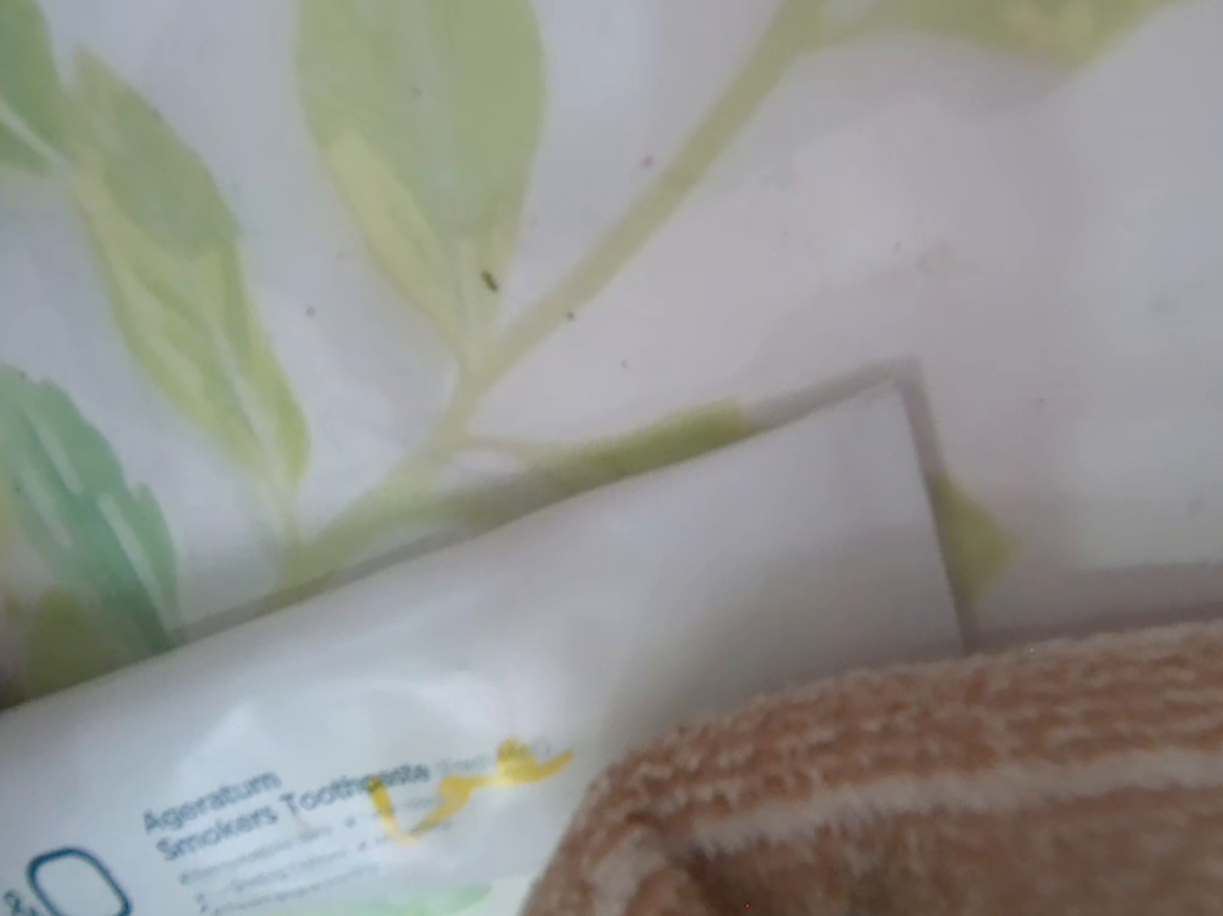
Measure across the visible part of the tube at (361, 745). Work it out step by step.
Real size ≈ 3.9 cm
Opposite edges: (307, 600), (417, 893)
Apparent size = √((417 − 307)² + (893 − 600)²) = 313 px
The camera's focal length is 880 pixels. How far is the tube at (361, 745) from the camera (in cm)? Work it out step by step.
Depth = focal length × real size / apparent size = 880 × 3.9 / 313 = 11.0 cm
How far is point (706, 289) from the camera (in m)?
0.090
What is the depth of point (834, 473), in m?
0.094
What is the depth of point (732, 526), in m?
0.096
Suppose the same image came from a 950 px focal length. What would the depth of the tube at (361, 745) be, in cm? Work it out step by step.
Depth = focal length × real size / apparent size = 950 × 3.9 / 313 = 11.8 cm
